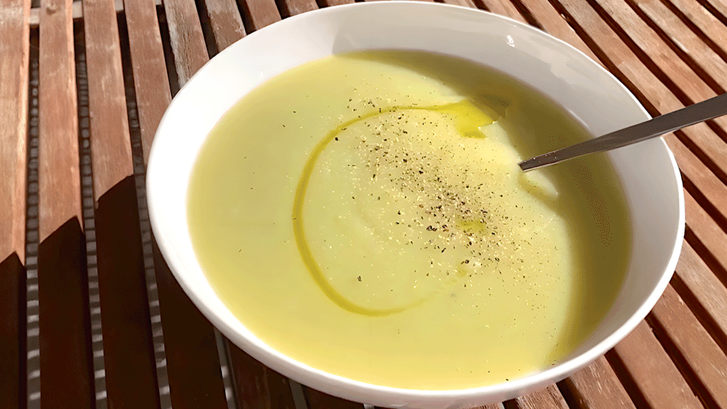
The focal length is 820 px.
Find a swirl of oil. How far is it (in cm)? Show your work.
Position in the image: (300, 214)
Opposite edges: (324, 293), (369, 113)
Size in the image = √((369 - 324)² + (293 - 113)²) = 186 px
Physical size ≈ 6.1 cm
Distance from the camera = focal length × physical size / size in the image = 820 × 6.1 / 186 = 26.9 cm
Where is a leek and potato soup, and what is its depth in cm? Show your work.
Position in the image: (406, 222)
Opposite edges: (191, 178), (624, 265)
Size in the image = √((624 - 191)² + (265 - 178)²) = 442 px
Physical size ≈ 15.2 cm
Distance from the camera = focal length × physical size / size in the image = 820 × 15.2 / 442 = 28.2 cm
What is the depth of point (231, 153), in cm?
29.8
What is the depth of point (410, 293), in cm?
26.2
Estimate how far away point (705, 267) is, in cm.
29.8
